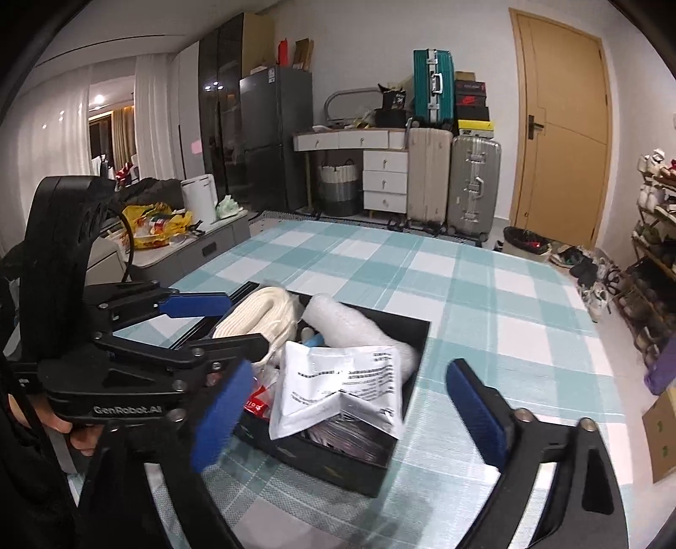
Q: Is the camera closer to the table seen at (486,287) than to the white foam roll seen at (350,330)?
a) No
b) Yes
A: a) No
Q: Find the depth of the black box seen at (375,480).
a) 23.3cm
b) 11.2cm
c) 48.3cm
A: b) 11.2cm
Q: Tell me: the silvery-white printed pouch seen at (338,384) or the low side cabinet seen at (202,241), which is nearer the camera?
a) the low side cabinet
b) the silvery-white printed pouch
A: b) the silvery-white printed pouch
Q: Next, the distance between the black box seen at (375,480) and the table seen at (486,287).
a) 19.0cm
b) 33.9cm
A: b) 33.9cm
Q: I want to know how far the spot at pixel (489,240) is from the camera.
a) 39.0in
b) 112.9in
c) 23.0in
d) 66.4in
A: d) 66.4in
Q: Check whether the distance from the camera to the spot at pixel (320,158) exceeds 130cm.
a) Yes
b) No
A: a) Yes
